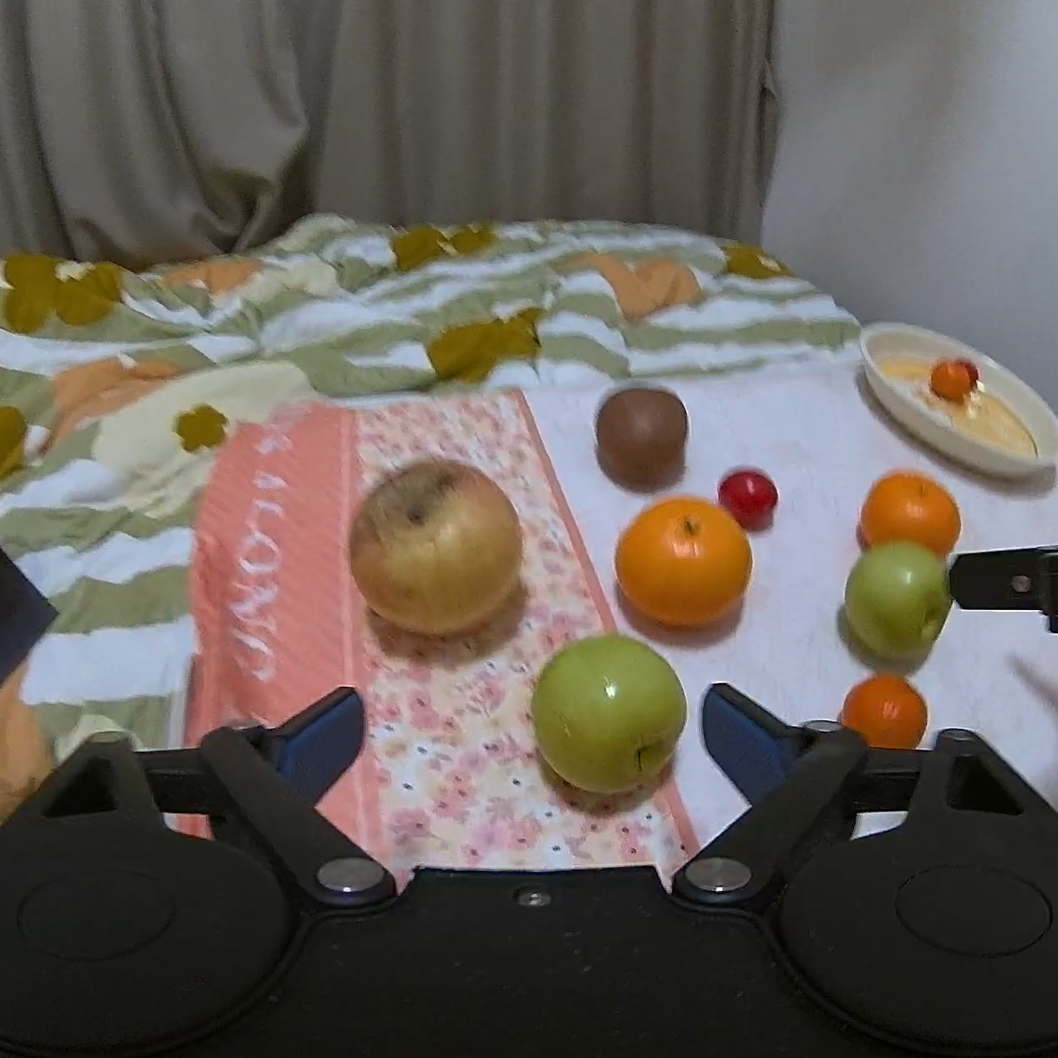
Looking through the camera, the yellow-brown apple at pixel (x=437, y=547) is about twenty-three centimetres away.
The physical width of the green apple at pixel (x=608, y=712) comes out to five centimetres.
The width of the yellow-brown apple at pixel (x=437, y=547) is seven centimetres.
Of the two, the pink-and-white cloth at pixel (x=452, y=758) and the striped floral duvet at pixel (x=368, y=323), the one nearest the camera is the pink-and-white cloth.
